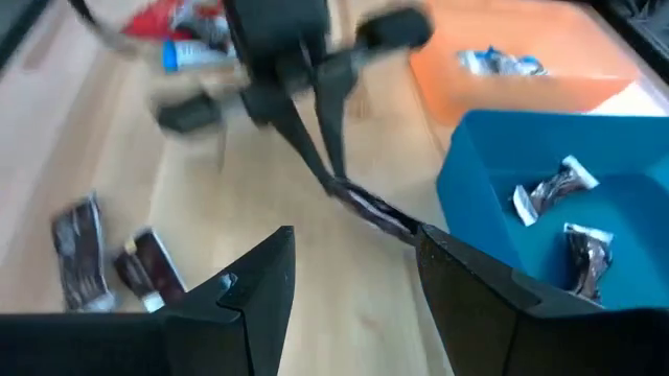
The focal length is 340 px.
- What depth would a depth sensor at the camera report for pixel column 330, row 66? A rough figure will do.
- ~22 cm
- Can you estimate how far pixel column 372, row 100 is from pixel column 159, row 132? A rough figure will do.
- ~19 cm
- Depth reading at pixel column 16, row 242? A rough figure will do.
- ~21 cm
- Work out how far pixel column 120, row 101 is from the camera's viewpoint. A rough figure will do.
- ~28 cm
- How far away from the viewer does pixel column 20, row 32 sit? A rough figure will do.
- ~31 cm
